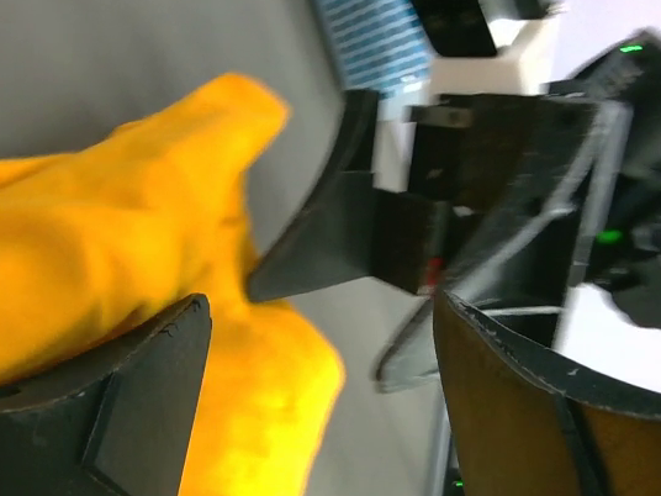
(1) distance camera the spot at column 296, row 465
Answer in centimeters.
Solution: 19.4 centimeters
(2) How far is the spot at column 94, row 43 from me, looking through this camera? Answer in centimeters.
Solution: 20.7 centimeters
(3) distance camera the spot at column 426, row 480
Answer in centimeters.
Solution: 51.5 centimeters
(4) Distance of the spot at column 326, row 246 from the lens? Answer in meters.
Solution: 0.245 meters
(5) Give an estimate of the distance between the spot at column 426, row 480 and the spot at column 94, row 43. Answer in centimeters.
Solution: 50.1 centimeters
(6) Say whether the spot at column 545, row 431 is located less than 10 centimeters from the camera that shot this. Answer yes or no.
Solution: yes
